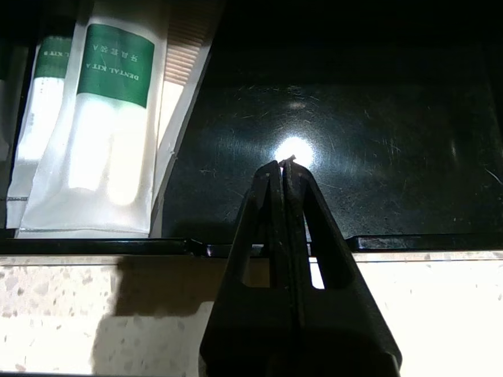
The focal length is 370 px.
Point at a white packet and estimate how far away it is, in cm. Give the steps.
Position in the image: (52, 50)
Edges: (17, 227), (58, 30)
Span in pixels = √((58 − 17)² + (227 − 30)²) = 201 px
Physical span ≈ 7.8 cm
Depth = focal length × physical span / span in pixels = 370 × 7.8 / 201 = 14.4 cm
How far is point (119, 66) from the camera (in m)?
0.138
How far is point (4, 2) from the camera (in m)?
0.134
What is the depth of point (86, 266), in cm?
15.1
